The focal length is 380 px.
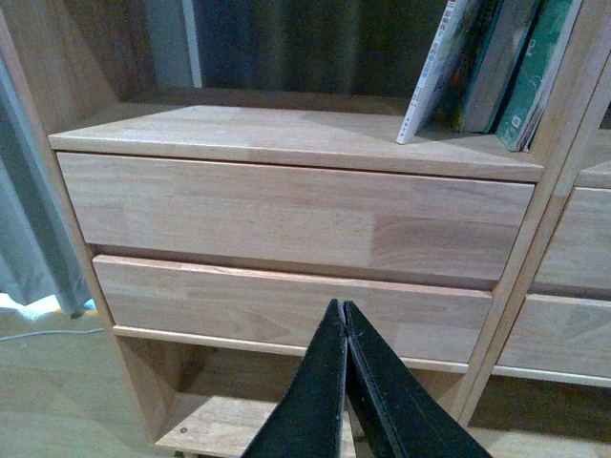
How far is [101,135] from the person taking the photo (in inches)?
17.49

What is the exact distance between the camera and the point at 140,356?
70.4 cm

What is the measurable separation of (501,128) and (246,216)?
33.2 cm

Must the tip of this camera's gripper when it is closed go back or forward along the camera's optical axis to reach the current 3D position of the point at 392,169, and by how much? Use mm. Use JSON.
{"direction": "forward", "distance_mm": 308}

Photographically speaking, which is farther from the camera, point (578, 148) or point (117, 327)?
point (117, 327)

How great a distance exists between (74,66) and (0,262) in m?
0.968

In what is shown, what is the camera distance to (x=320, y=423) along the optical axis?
2.38 inches

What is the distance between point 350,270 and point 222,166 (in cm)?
20.8

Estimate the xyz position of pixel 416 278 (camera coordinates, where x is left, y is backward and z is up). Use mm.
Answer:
(-144, -492, -58)

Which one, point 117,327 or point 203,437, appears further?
point 203,437

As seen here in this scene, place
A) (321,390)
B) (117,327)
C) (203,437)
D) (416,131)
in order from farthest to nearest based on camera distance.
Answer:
(203,437) > (117,327) > (416,131) > (321,390)

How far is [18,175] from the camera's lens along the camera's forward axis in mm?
956

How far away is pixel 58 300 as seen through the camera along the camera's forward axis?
119.9cm

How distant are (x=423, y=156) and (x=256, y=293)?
11.09 inches

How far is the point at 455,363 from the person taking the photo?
56.0cm

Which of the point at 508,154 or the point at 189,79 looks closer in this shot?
the point at 508,154

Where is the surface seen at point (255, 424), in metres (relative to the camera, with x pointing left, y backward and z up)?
(0.109, -0.831, -0.419)

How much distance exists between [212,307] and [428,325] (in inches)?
12.05

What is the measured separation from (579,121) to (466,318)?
0.885ft

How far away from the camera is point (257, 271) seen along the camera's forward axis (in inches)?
20.37

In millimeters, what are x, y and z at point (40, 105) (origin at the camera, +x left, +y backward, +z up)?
(300, -428, 145)

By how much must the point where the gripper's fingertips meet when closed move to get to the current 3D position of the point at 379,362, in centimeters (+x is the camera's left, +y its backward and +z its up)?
(-0.6, 2.7, -0.4)

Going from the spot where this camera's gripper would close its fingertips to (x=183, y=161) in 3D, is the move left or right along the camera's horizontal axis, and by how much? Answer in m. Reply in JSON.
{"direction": "left", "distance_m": 0.147}

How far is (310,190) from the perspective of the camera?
432mm

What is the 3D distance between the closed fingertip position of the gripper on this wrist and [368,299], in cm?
41.8

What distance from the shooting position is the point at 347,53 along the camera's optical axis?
0.748 meters

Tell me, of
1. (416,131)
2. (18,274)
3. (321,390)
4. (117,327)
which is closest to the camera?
(321,390)
